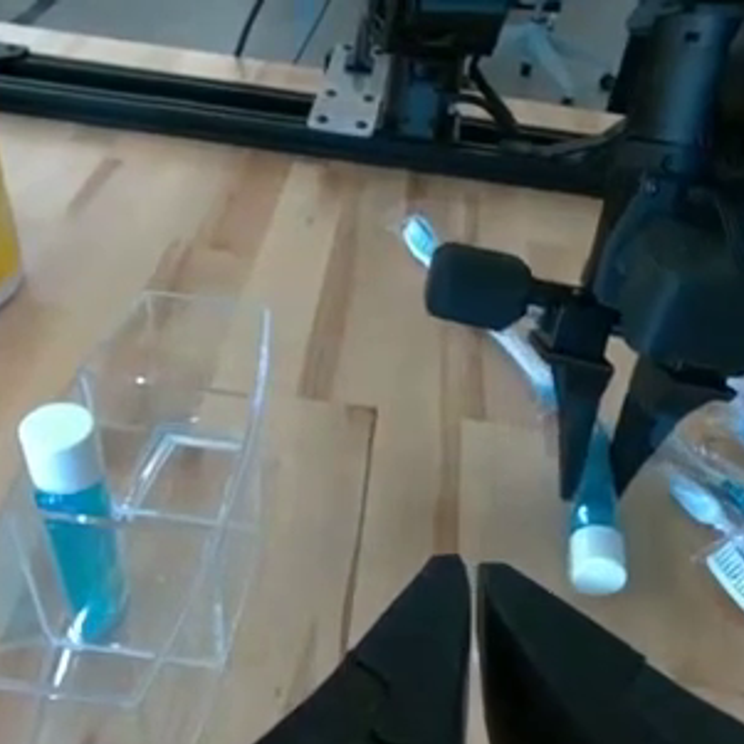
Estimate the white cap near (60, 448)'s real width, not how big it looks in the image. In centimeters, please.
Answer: 2.2 centimeters.
